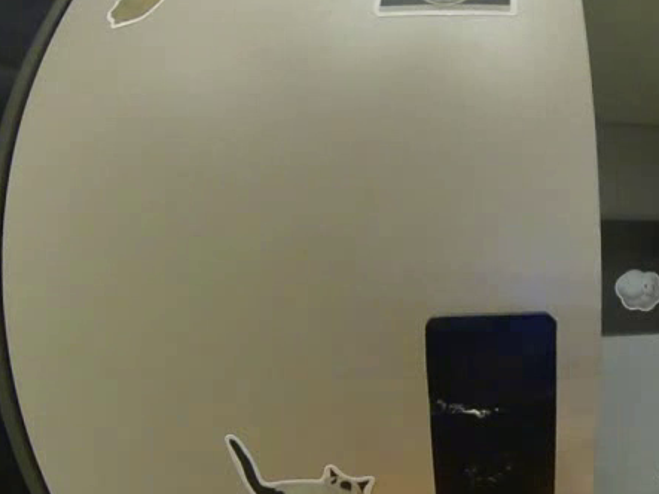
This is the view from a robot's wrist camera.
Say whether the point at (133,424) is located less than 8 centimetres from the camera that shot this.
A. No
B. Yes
A
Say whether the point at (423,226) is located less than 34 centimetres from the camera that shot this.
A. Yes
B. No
A
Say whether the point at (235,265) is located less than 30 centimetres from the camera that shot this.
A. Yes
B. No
A
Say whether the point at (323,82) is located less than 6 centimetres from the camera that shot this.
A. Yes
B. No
B
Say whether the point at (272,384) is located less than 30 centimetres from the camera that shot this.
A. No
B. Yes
B
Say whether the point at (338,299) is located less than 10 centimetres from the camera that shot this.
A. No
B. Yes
A
